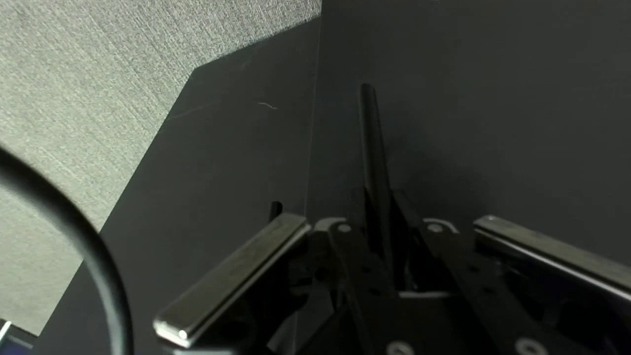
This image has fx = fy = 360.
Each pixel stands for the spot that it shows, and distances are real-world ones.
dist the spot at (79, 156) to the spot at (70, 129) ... 11 cm
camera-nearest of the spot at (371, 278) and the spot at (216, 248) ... the spot at (371, 278)
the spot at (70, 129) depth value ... 105 cm
